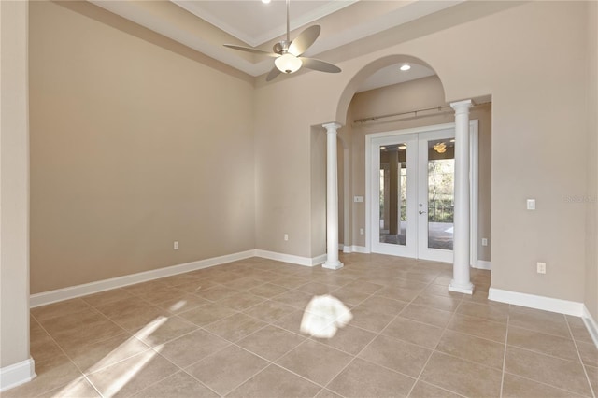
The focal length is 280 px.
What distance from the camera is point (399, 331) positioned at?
104 inches

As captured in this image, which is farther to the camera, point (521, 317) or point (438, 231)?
point (438, 231)

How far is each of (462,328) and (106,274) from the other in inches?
171

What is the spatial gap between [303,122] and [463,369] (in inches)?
166

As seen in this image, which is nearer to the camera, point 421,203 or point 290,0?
point 290,0

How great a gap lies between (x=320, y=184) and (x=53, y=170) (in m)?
3.88

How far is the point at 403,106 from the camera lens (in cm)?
571

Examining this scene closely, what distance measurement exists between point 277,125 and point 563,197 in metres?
4.36

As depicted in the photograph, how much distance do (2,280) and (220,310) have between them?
5.99 feet

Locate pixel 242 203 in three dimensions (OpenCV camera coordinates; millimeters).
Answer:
(-1135, 84, 5691)

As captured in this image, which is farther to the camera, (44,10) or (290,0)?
(290,0)

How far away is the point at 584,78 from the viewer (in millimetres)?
2895

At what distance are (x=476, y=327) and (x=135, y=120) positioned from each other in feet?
16.2

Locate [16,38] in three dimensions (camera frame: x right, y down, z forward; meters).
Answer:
(-1.87, -1.06, 1.88)

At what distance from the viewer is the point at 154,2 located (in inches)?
153

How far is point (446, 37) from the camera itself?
3.66 meters

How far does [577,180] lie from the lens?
2.92m

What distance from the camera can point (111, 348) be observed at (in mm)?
2361

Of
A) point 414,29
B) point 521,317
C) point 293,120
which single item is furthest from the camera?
point 293,120

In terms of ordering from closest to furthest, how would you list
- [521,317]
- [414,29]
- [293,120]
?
1. [521,317]
2. [414,29]
3. [293,120]

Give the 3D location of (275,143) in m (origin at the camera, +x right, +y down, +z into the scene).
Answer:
(-0.47, -1.10, 5.59)

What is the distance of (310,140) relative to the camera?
5.09 metres

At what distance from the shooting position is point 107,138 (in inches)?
151
